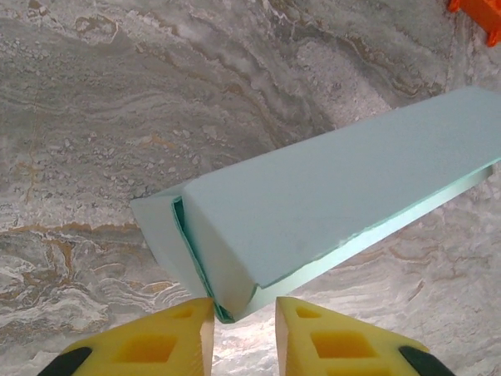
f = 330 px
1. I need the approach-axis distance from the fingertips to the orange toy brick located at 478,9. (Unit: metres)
~0.293 m
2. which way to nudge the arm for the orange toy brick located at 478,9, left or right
right
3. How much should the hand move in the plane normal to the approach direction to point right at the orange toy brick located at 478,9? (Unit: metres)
right 0.227 m; up 0.097 m
